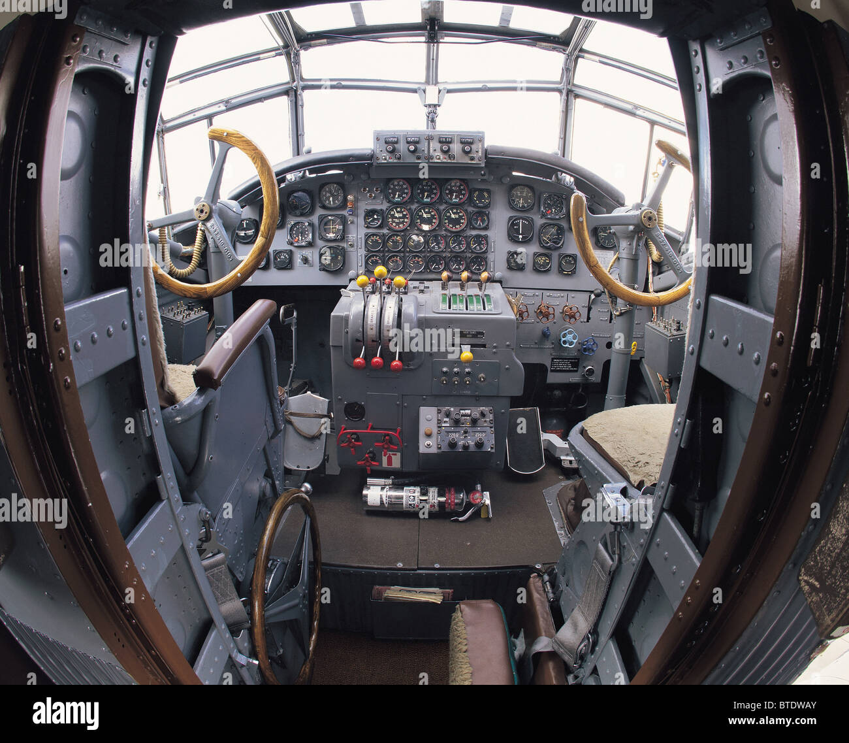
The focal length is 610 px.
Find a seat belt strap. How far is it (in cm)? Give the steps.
Location: (584, 611)
Opposite edges: (565, 662), (606, 550)
Size in pixels = √((606 − 565)² + (662 − 550)²) = 119 px
Real size ≈ 24.9 cm
Depth = focal length × real size / size in pixels = 610 × 24.9 / 119 = 127.6 cm
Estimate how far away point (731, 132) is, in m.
0.924
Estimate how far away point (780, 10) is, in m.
0.789
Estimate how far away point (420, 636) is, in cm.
191.5
